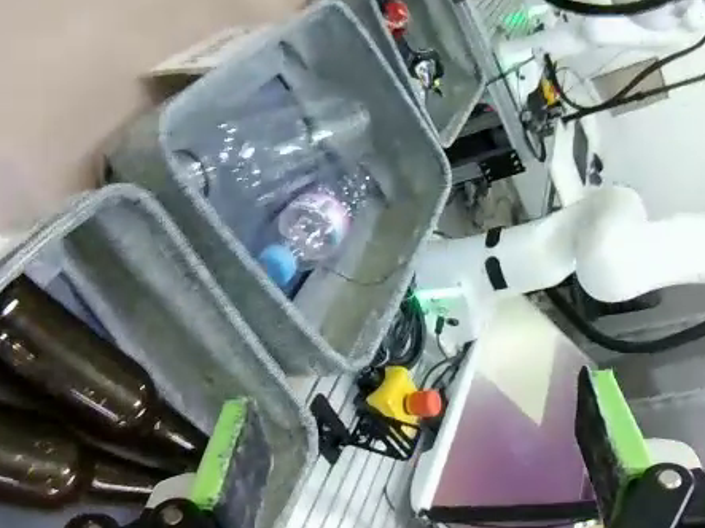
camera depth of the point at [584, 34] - 1622mm
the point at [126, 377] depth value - 304mm
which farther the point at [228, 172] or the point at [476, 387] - The point at [476, 387]
